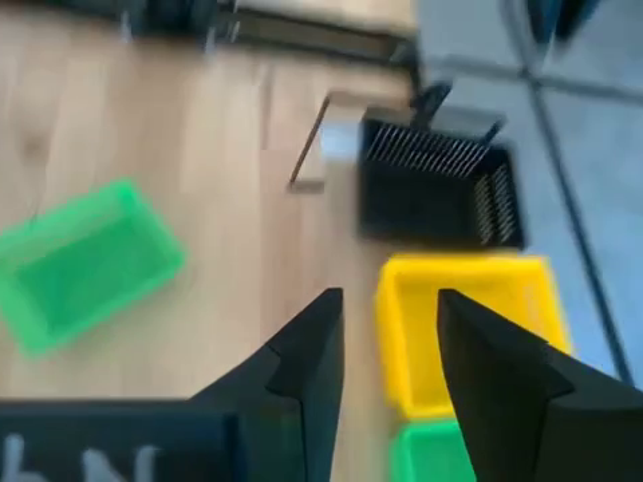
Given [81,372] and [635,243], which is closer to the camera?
[81,372]

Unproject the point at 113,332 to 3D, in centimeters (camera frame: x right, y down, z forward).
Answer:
(-21.4, 9.5, 45.7)

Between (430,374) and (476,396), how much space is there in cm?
29.9

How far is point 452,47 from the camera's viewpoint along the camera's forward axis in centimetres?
196.7

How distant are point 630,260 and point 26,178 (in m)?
2.119

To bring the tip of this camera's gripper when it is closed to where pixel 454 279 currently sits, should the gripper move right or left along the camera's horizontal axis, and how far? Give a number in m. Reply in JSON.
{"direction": "right", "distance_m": 0.098}

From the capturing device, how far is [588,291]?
1.673 meters

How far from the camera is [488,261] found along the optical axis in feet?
1.162

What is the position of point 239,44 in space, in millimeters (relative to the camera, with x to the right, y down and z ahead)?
(-120, -288, 635)

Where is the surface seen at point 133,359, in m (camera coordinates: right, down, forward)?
(-0.192, 0.121, 0.453)

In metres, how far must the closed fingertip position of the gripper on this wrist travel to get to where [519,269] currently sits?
0.301

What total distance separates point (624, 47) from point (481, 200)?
2707 millimetres

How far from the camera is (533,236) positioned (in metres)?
1.697

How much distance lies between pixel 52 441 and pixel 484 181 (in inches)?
18.01

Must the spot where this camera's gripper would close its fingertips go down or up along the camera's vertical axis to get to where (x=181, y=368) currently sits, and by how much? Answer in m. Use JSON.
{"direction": "down", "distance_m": 0.116}

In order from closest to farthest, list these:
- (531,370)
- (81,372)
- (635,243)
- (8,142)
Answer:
1. (531,370)
2. (81,372)
3. (8,142)
4. (635,243)

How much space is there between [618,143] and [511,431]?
2491 mm

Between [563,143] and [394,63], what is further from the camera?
[563,143]

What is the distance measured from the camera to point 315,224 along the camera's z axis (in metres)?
0.561

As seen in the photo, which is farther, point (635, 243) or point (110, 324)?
point (635, 243)

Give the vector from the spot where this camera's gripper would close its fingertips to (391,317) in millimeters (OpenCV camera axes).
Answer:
(36, 40, 214)

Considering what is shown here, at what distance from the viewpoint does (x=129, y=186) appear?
466 millimetres

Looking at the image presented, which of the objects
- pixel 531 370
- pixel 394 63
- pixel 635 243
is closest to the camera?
pixel 531 370

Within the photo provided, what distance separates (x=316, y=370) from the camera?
6.9 cm

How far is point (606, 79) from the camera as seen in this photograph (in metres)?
2.197

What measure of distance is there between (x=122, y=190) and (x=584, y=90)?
239.1 centimetres

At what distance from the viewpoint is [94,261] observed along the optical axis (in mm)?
477
